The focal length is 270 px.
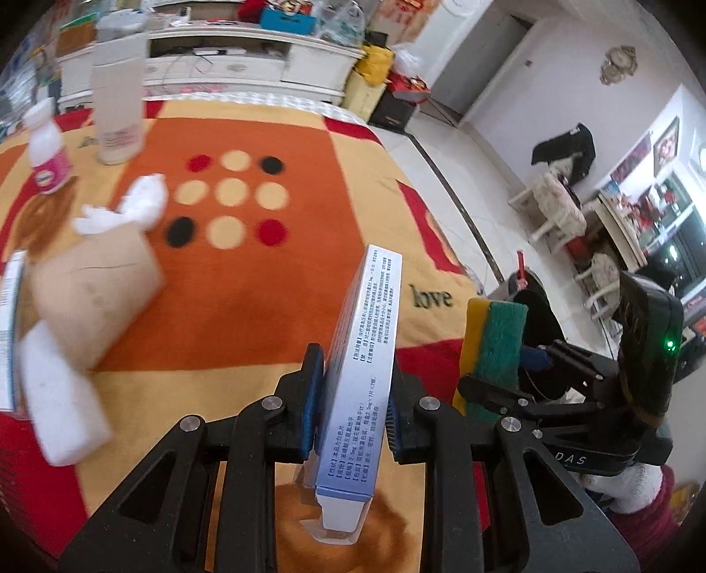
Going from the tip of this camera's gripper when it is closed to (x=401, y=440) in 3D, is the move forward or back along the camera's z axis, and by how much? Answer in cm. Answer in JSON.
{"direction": "back", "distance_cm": 6.2}

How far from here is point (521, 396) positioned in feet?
0.43

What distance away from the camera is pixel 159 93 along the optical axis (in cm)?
95.3

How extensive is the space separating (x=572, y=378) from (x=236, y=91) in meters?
1.80

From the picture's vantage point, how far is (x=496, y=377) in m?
0.16

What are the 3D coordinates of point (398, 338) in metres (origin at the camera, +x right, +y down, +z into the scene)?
(0.041, 0.043, 0.227)

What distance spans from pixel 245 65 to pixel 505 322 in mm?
1713

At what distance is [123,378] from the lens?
126 mm

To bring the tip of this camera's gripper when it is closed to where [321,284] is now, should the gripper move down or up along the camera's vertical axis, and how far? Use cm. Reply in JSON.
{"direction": "up", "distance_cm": 3.8}

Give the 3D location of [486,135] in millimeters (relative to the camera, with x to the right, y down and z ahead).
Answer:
(1594, -1788, 2525)

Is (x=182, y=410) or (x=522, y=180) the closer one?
(x=182, y=410)

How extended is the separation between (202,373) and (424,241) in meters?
0.27

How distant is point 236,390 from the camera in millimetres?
157

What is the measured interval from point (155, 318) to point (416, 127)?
242.9 centimetres

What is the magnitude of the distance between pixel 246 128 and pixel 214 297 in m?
0.25

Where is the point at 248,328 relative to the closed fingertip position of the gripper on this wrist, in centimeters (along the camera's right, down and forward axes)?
(-7.1, -0.6, 5.1)

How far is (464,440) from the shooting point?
6.1 cm

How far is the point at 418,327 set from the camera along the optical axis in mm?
243

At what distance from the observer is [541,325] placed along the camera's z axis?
431 mm

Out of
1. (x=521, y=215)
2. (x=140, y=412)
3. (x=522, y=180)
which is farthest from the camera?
(x=522, y=180)

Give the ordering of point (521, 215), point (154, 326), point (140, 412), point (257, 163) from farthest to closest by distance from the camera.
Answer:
point (521, 215)
point (257, 163)
point (154, 326)
point (140, 412)

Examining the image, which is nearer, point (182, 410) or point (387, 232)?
point (182, 410)

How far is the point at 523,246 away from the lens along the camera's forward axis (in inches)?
65.78

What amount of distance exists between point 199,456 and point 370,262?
0.10 metres

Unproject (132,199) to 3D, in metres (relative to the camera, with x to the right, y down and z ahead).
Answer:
(-0.171, -0.069, 0.155)

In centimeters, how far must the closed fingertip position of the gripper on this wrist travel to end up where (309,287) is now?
9.9

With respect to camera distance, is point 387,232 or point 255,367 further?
point 387,232
